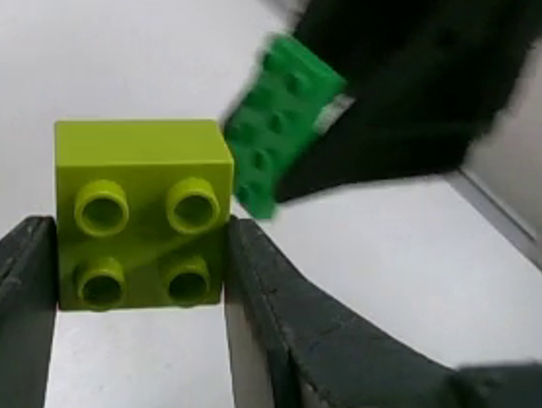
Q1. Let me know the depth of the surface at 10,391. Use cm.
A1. Approx. 10.0 cm

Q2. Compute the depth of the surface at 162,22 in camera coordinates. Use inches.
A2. Approx. 27.4 in

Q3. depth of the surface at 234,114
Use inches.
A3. Approx. 11.4 in

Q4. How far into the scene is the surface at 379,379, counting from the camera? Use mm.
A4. Approx. 75 mm

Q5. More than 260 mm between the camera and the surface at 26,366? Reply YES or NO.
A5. NO

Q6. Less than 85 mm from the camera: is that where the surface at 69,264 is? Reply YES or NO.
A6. NO

